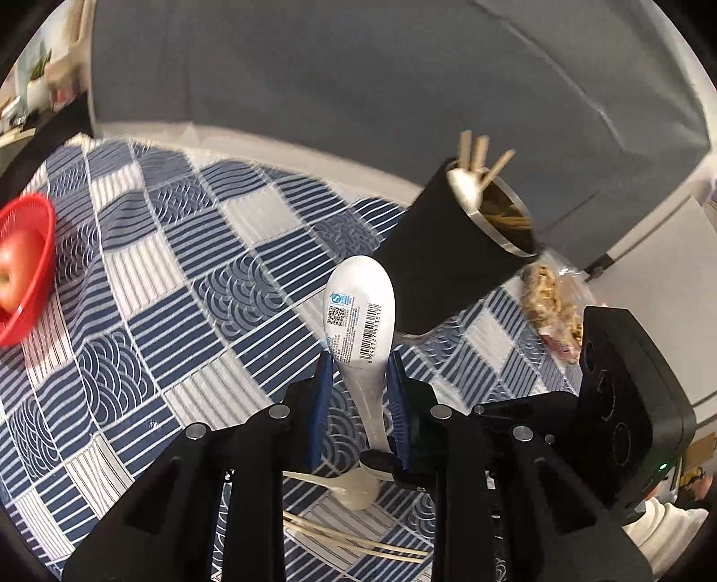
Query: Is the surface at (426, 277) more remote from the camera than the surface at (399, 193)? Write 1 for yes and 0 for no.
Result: 0
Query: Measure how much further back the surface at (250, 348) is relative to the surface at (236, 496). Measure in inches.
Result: 7.1
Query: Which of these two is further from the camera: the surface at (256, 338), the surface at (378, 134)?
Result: surface at (378, 134)
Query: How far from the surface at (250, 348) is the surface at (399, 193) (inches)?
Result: 12.7
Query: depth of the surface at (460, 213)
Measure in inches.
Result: 6.5
